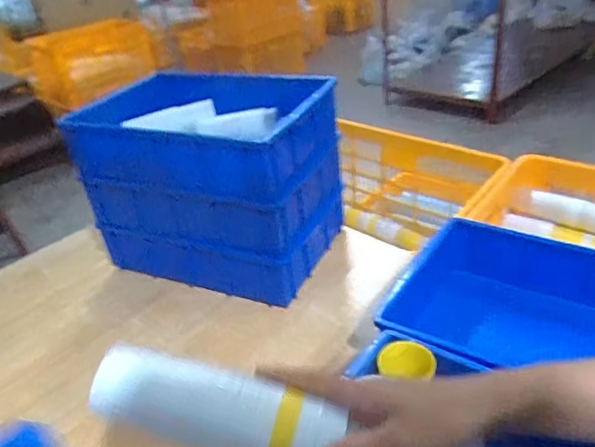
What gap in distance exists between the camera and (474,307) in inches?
30.03

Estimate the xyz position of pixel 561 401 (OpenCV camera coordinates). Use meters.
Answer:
(0.175, 0.118, 0.344)

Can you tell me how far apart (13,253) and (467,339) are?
2.05 m

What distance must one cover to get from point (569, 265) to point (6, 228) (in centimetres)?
211.7

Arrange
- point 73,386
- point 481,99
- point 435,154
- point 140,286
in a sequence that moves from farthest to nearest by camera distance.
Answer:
point 481,99 → point 435,154 → point 140,286 → point 73,386

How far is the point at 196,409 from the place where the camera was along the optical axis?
37.3cm

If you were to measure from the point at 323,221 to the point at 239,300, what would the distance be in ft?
0.64

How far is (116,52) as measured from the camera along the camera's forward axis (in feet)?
8.64

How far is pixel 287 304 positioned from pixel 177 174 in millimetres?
273

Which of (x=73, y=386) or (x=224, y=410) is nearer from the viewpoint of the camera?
(x=224, y=410)

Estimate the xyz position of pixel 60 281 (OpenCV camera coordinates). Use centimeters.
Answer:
(-42.9, 10.4, 93.9)

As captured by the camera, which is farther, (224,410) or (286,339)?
(286,339)

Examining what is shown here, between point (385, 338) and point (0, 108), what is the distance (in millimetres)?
2520

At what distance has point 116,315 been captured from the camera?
0.84m

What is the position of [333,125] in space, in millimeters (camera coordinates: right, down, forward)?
(59, -162, 861)

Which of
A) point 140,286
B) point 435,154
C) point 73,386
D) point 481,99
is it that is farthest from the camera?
point 481,99

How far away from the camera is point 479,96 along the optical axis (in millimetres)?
2638

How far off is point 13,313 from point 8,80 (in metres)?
2.04

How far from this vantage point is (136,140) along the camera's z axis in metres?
0.76

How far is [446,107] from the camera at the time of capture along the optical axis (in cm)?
267.7

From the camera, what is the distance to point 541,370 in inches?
14.01

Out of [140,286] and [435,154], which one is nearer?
[140,286]

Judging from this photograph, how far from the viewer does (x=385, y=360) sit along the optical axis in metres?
0.59
